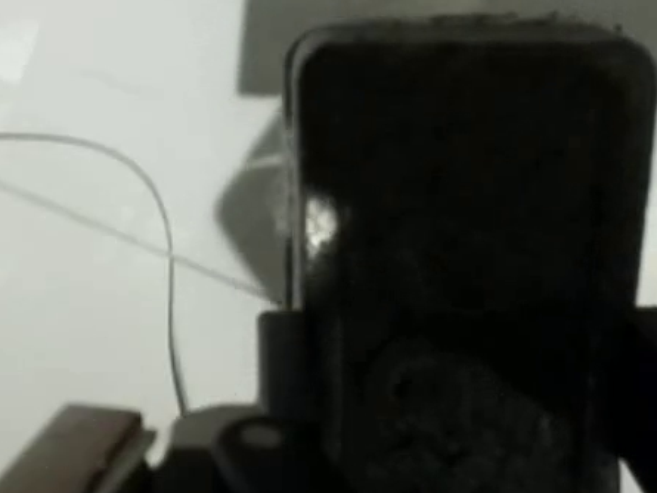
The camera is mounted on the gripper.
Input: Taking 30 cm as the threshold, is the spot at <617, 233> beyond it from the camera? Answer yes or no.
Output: no
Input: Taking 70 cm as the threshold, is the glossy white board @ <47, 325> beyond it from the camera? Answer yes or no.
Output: no
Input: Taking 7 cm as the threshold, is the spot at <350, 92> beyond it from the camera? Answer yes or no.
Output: yes
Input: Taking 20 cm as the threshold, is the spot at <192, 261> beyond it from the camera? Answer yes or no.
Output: yes
